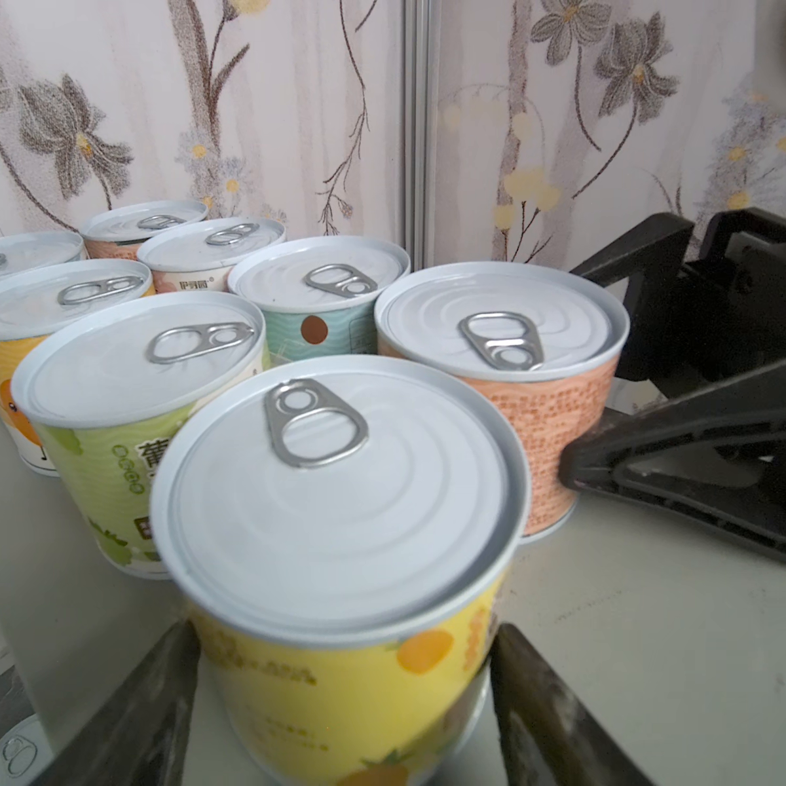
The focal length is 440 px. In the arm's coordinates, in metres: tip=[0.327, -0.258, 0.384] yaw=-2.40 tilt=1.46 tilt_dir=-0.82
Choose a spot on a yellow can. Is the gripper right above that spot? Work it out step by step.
Yellow can: at (338, 505)
Where the gripper would land: (338, 641)
Gap right in the image ≈ 0.003 m
Gap up in the image ≈ 0.007 m
Image right, in the arm's axes = (cos(yaw), sin(yaw)) = (cos(-2.40), sin(-2.40)) = (-0.737, -0.675)
Image up, in the arm's axes = (-sin(yaw), cos(yaw)) = (0.675, -0.737)
Move = gap right · image right + gap up · image up = 0.003 · (-0.737, -0.675) + 0.007 · (0.675, -0.737) = (0.003, -0.007) m
Target = tip + move = (0.327, -0.258) + (0.003, -0.007) = (0.330, -0.265) m
Distance to move = √(0.003² + (-0.007)²) = 0.008 m
Lined up (within 0.02 m)? 0.008 < 0.02, so yes
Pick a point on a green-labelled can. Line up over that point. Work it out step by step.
Green-labelled can: at (116, 380)
Where the gripper would land: (338, 641)
Gap right in the image ≈ -0.060 m
Gap up in the image ≈ 0.055 m
Image right, in the arm's axes = (cos(yaw), sin(yaw)) = (cos(-2.40), sin(-2.40)) = (-0.737, -0.675)
Image up, in the arm's axes = (-sin(yaw), cos(yaw)) = (0.675, -0.737)
Move = gap right · image right + gap up · image up = -0.060 · (-0.737, -0.675) + 0.055 · (0.675, -0.737) = (0.081, 0.000) m
Target = tip + move = (0.327, -0.258) + (0.081, 0.000) = (0.408, -0.258) m
Distance to move = √(0.081² + 0.000²) = 0.081 m
Lined up to begin with (within 0.02 m)? 0.081 ≥ 0.02, so no
